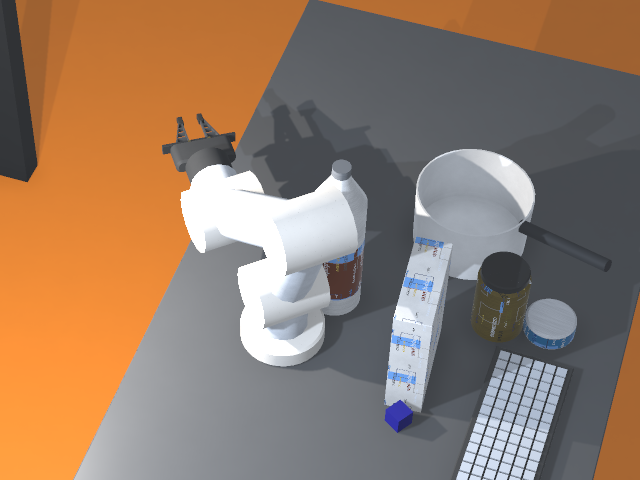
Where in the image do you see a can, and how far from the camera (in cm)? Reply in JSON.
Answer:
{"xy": [550, 323], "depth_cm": 273.2}

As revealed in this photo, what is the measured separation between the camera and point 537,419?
2.63 m

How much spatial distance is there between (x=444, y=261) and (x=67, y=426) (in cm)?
111.5

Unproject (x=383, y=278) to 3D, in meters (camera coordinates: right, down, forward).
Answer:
(0.107, 0.065, 2.828)

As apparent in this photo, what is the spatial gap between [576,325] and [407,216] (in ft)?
1.22

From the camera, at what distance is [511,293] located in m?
2.65

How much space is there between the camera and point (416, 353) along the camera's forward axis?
2540 millimetres

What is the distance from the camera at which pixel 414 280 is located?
254.1cm

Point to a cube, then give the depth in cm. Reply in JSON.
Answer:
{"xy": [398, 416], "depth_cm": 260.6}

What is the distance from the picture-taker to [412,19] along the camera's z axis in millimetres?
4210

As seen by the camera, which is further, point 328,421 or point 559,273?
point 559,273

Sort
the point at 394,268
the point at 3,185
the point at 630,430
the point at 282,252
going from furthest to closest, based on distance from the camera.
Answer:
1. the point at 3,185
2. the point at 630,430
3. the point at 394,268
4. the point at 282,252

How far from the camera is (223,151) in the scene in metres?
2.77

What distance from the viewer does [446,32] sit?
10.632 feet

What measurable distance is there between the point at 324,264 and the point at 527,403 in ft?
1.28

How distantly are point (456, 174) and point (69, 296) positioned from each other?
1053 mm

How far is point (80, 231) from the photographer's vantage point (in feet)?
12.17

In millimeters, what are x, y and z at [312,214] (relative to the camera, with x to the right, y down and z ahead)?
(-11, -37, 2404)

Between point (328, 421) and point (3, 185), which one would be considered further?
point (3, 185)
